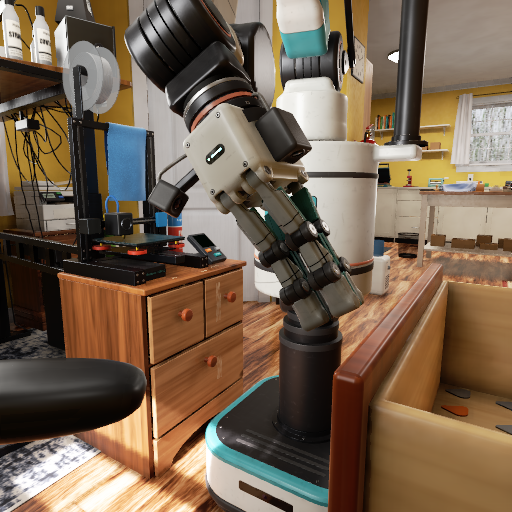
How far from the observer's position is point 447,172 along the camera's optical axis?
5.942m

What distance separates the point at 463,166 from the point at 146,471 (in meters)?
6.169

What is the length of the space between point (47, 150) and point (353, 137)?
7.014 ft

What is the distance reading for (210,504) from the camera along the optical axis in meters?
1.004

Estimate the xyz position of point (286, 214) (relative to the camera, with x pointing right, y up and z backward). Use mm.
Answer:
(22, 30, -277)

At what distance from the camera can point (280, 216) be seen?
279 millimetres

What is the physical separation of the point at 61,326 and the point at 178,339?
1.062 metres

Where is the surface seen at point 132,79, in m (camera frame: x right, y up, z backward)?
(-0.769, 1.099, -2.385)

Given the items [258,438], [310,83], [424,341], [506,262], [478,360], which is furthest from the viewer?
[506,262]

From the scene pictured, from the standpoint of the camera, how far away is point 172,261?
111.7 cm

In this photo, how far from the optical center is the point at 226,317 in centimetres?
131.2

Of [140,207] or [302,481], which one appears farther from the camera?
[140,207]

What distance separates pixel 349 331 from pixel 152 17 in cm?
212.5

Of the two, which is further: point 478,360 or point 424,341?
point 478,360

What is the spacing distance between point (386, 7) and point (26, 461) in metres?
3.930

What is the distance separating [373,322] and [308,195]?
2.235 meters

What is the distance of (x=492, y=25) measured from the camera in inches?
143.48

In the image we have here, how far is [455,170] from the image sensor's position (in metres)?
5.882

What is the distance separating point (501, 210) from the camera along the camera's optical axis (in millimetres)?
5159

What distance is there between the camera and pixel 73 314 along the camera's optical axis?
1172mm

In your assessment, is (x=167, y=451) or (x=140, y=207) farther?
(x=140, y=207)

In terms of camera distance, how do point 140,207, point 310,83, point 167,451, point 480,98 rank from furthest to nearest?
point 480,98, point 140,207, point 167,451, point 310,83

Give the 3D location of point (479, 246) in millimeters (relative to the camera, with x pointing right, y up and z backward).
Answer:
(2408, 102, -4125)
